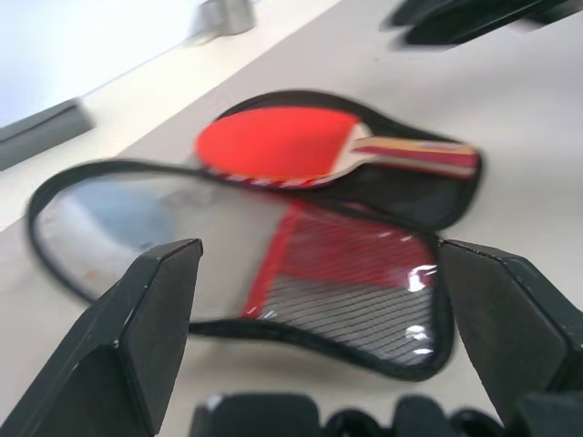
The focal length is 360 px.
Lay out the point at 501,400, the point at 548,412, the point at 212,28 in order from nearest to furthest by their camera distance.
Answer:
1. the point at 548,412
2. the point at 501,400
3. the point at 212,28

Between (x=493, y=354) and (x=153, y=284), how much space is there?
0.07 meters

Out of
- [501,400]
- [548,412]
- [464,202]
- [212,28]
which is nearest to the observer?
[548,412]

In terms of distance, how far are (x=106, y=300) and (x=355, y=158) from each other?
0.786ft

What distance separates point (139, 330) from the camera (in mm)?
63

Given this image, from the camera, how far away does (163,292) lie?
0.242 ft

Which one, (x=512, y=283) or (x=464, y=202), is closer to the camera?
(x=512, y=283)

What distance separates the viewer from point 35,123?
0.48 m

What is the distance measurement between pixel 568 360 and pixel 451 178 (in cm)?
23.0

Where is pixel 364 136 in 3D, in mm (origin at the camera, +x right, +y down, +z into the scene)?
(64, -75, 304)

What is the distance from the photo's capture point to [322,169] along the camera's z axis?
0.904 ft

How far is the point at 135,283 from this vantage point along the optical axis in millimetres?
70

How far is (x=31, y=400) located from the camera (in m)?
0.05

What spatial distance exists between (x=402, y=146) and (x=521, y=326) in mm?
233

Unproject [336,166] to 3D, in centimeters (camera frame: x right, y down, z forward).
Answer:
(3.6, -4.4, 27.7)

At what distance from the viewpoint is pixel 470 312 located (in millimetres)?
84

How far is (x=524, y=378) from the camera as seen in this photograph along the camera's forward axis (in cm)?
6.6

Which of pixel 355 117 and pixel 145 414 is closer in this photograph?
pixel 145 414

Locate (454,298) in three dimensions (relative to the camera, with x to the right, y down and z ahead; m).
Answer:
(0.043, 0.020, 0.094)

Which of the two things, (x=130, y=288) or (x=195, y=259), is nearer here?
(x=130, y=288)

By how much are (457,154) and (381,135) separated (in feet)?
0.24

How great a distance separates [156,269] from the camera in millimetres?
73
